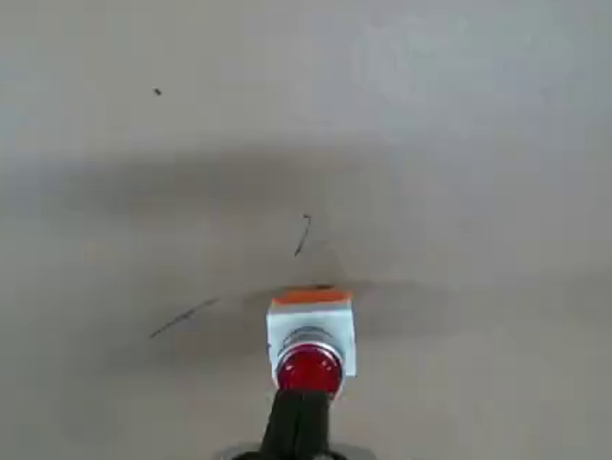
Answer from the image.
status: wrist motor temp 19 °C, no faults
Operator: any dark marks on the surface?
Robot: Yes, there are a few thin dark marks on it.
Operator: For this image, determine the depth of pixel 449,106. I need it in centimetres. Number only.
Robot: 25.9
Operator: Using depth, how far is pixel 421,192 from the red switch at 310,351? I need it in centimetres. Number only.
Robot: 10.1
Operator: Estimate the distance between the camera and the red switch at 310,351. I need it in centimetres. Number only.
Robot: 21.3
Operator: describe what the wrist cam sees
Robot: A pale, slightly blurry surface with a few dark pen-like marks and some soft shadows. Near the bottom there's a white boxy item with an orange edge and a round red part in a silvery ring, right by the dark gripper tip.
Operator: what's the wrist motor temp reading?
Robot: The wrist motor is at 19 °C.
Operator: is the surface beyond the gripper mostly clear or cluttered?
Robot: It's mostly clear, with a lot of empty space.
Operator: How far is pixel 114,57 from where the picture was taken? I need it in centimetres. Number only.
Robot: 26.2
